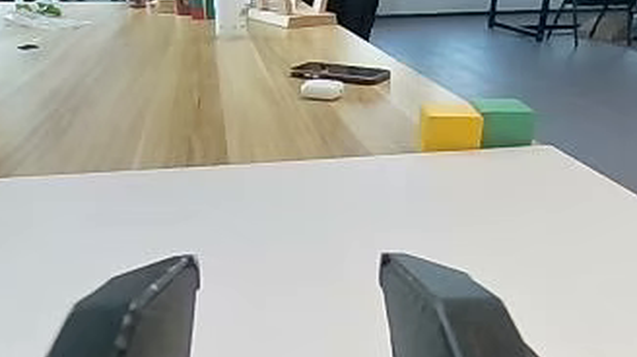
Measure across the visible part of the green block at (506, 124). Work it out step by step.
Actual size ≈ 4.6 cm
Edge pixels: (484, 124), (535, 124)
Apparent size = 535 − 484 = 51 px
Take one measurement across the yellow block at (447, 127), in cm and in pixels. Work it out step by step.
Actual size ≈ 5.2 cm
Edge pixels: (420, 127), (482, 127)
Apparent size = 482 − 420 = 62 px
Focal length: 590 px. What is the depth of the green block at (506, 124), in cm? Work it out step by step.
Depth = focal length × actual size ÷ apparent size = 590 × 4.6 ÷ 51 = 53.2 cm
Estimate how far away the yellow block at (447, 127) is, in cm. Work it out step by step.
Depth = focal length × actual size ÷ apparent size = 590 × 5.2 ÷ 62 = 49.5 cm
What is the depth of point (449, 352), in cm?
6.7
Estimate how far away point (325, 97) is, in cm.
71.9
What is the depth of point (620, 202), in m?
0.404
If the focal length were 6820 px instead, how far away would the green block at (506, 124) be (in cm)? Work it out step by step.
Depth = focal length × actual size ÷ apparent size = 6820 × 4.6 ÷ 51 = 615.1 cm
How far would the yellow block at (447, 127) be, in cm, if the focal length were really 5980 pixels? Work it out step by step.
Depth = focal length × actual size ÷ apparent size = 5980 × 5.2 ÷ 62 = 501.5 cm
